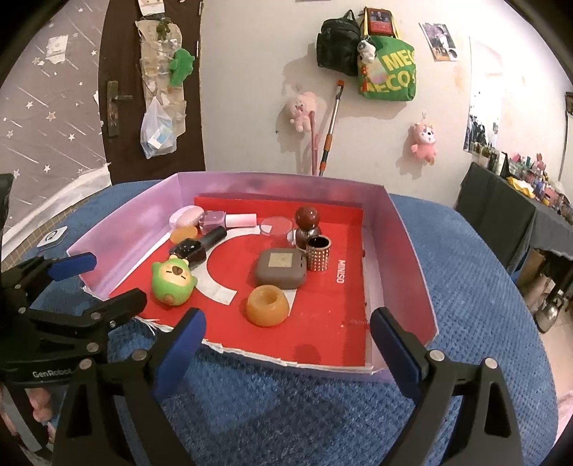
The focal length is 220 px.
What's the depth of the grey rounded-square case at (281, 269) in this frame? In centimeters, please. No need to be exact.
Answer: Looks like 20 cm.
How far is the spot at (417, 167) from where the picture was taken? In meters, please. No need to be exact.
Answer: That's 1.14 m.
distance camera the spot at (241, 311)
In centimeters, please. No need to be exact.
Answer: Approximately 18 cm.
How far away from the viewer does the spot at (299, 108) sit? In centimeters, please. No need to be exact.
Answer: 102 cm, roughly.
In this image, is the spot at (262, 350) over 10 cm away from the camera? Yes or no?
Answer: Yes
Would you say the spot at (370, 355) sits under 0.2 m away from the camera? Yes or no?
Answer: Yes
